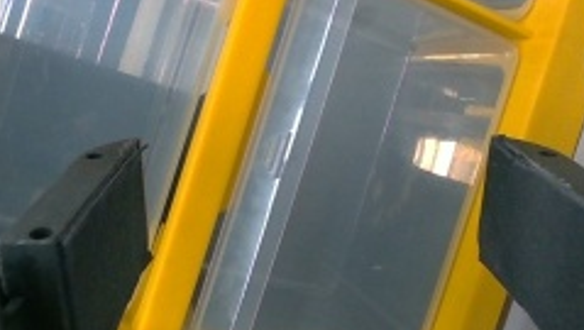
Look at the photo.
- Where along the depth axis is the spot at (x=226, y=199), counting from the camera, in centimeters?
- 14.3 cm
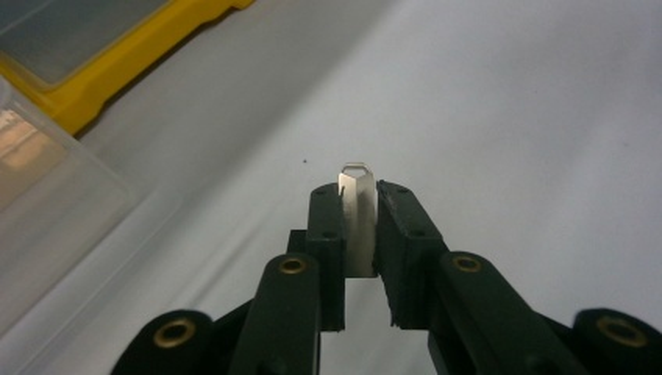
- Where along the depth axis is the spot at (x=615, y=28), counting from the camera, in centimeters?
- 20.7 cm
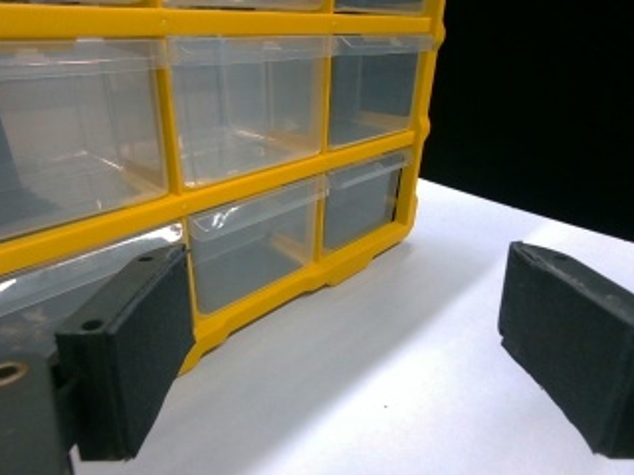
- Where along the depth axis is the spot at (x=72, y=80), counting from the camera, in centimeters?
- 19.1 cm
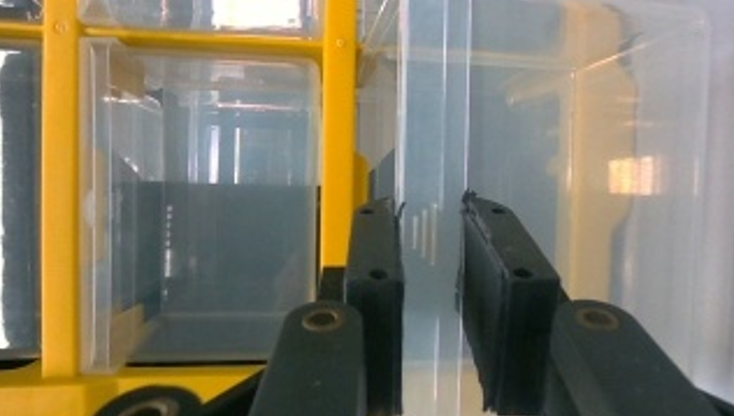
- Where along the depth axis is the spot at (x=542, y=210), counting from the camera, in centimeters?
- 17.4 cm
